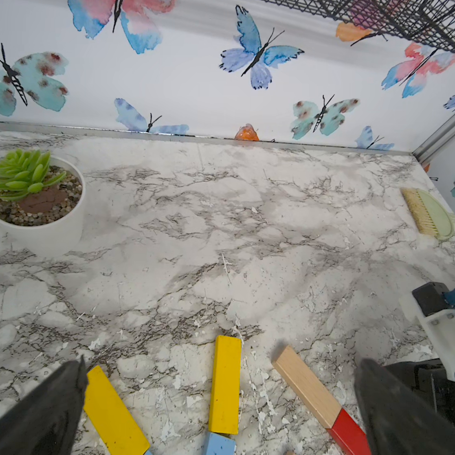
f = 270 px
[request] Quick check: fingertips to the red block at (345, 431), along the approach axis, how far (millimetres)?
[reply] 113
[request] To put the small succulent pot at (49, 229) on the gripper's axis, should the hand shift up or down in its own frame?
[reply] down
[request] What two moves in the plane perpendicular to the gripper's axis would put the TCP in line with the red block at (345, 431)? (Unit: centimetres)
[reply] right by 15, down by 26
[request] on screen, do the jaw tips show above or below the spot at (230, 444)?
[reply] Above.
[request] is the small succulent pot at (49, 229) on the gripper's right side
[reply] No.
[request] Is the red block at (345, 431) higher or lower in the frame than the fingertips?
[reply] Lower.
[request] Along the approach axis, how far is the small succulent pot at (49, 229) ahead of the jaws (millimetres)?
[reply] 180
